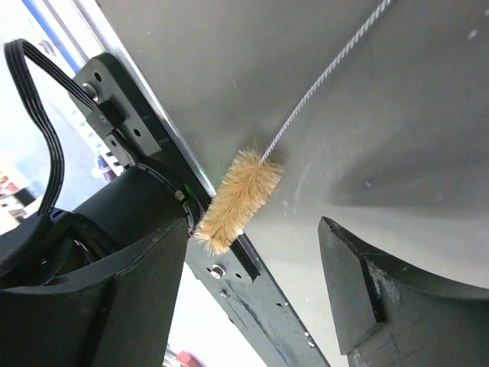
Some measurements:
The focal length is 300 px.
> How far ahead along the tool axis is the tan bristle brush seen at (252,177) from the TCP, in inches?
About 0.9 inches
